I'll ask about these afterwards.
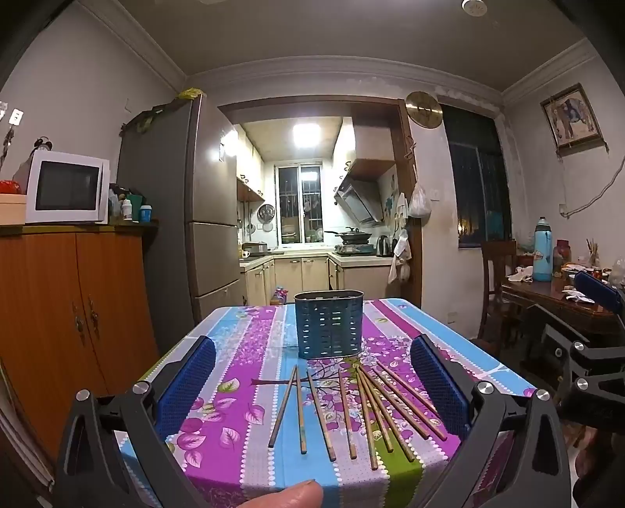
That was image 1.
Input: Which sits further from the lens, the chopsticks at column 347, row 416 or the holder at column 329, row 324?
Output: holder
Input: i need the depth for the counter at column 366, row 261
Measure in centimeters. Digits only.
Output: 195.3
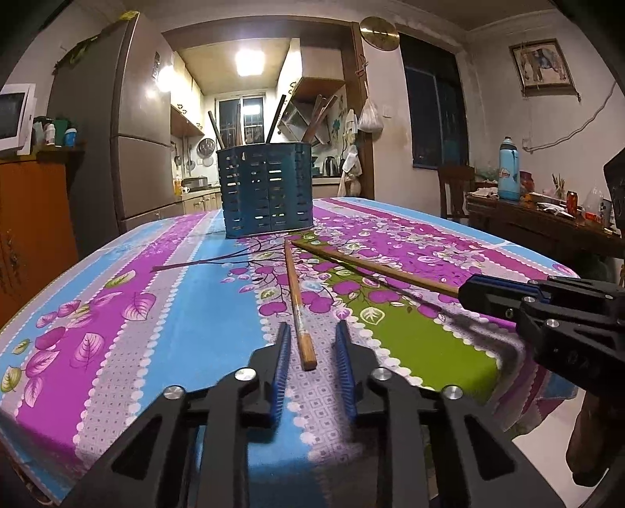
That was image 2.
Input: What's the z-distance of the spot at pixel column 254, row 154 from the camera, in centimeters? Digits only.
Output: 31.4
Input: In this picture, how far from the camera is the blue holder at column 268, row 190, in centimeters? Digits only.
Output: 34.1
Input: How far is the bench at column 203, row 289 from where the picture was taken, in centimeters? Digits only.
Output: 19.7
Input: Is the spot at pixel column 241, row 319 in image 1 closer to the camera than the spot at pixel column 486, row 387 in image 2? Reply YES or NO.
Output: NO.
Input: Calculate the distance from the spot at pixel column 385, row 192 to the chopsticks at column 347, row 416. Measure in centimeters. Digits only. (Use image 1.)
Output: 236.7
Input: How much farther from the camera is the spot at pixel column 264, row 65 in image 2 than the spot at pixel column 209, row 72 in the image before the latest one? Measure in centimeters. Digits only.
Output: 68.2
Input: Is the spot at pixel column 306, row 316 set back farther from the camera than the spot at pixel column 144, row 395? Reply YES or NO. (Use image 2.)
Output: YES.
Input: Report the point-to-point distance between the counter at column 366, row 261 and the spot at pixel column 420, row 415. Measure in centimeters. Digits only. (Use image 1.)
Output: 171.1
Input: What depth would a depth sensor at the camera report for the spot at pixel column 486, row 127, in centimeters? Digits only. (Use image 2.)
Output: 159.6
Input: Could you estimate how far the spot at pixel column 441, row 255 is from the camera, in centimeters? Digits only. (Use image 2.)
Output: 24.7
